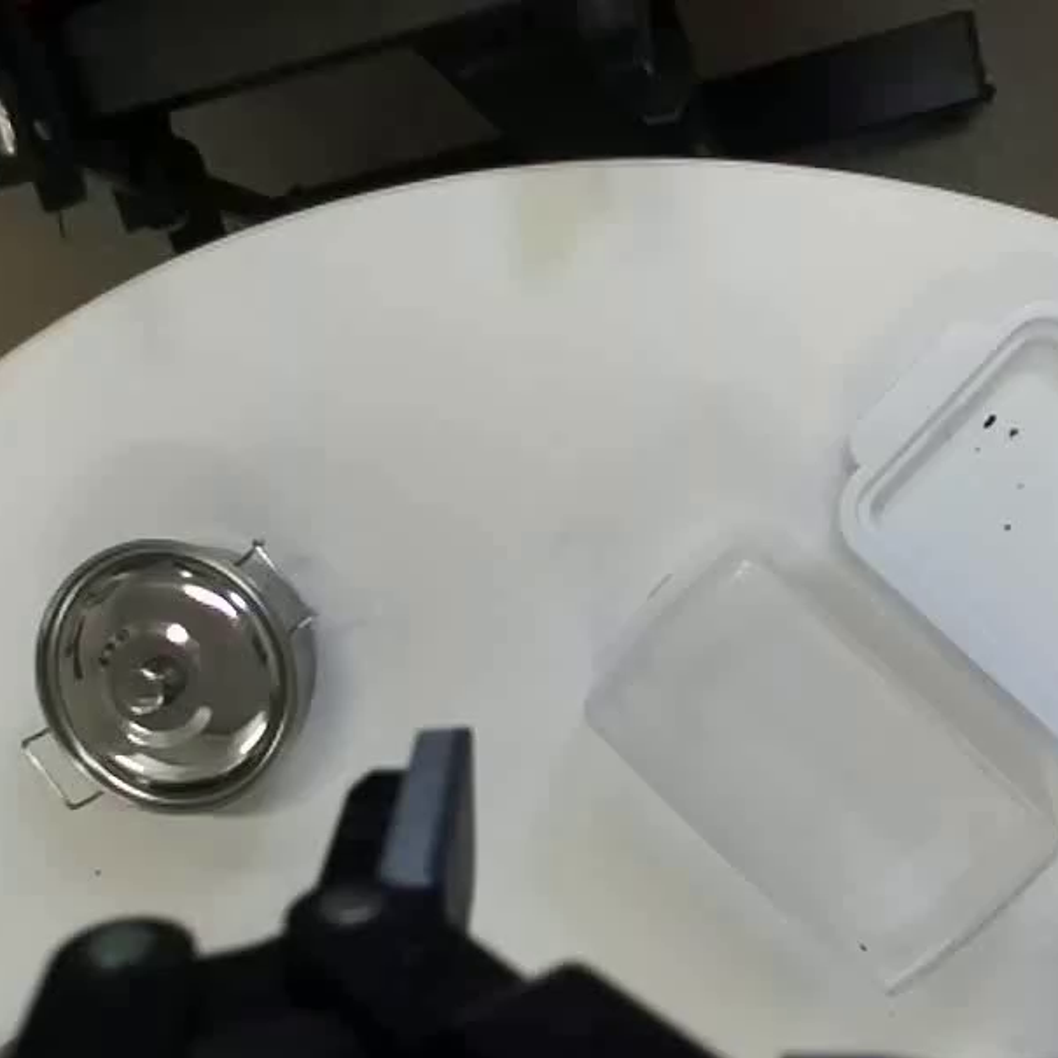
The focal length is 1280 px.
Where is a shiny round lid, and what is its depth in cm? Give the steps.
Position in the image: (177, 640)
Endpoints: (37, 674), (310, 674)
Size in the image = 310 - 37 = 273 px
Actual size: about 9.6 cm
Distance from the camera = focal length * actual size / size in the image = 1280 * 9.6 / 273 = 45.0 cm
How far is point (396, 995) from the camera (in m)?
0.103
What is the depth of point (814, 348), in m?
0.432
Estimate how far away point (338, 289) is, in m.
0.459
